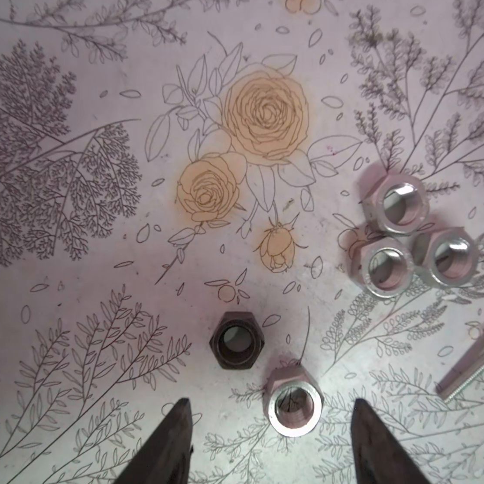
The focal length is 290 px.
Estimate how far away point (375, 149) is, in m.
0.130
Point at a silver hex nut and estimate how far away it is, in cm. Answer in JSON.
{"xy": [294, 407], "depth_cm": 13.0}
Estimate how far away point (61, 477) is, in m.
0.123
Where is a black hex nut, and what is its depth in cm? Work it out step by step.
Position in the image: (237, 345)
Endpoints: (210, 340), (263, 340)
Apparent size = 263 - 210 = 53 px
Actual size ≈ 2.1 cm
Distance = focal length * actual size / apparent size = 290 * 2.1 / 53 = 11.5 cm
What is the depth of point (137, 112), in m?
0.122
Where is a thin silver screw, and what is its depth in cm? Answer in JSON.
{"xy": [474, 372], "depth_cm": 13.1}
